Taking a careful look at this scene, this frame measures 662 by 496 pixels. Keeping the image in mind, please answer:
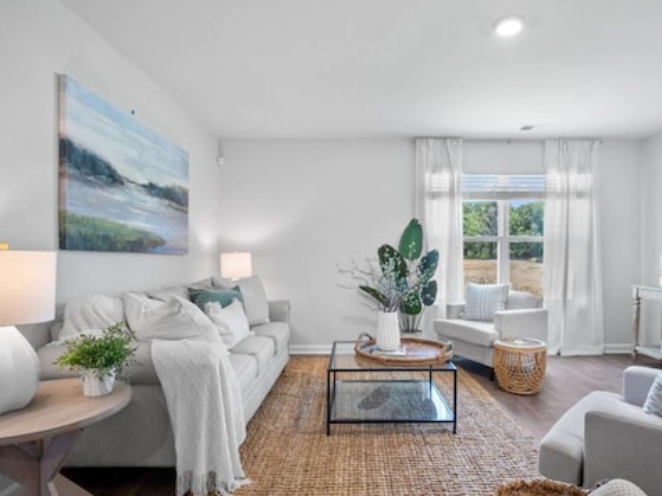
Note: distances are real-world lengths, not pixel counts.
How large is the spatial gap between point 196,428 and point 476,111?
11.5ft

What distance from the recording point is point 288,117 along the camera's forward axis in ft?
13.2

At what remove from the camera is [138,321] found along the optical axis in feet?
7.69

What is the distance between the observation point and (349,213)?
4.75m

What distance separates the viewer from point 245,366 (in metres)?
2.51

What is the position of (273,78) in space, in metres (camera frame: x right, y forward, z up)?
(-0.44, 3.15, 1.32)

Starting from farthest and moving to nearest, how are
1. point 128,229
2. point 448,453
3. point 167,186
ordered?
point 167,186
point 128,229
point 448,453

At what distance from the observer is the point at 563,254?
4.48 meters

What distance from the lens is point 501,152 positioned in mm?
4664

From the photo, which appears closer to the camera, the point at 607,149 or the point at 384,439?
the point at 384,439

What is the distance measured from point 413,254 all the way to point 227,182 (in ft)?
7.77

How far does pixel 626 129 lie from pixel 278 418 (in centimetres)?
460

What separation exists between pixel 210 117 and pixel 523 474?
3960 mm

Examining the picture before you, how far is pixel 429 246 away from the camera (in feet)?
15.1

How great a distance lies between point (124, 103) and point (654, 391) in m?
3.39

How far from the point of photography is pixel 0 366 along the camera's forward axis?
1459 millimetres

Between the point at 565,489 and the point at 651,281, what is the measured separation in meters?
4.38

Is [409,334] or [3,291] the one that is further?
[409,334]

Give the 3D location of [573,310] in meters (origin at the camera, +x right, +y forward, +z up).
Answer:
(2.86, 4.45, -0.74)

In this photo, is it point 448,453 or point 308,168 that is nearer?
point 448,453

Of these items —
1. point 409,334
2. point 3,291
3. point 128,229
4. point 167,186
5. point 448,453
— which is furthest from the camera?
point 409,334

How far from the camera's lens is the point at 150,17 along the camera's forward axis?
7.89ft

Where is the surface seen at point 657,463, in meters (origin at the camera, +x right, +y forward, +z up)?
(1.08, 1.23, -0.72)
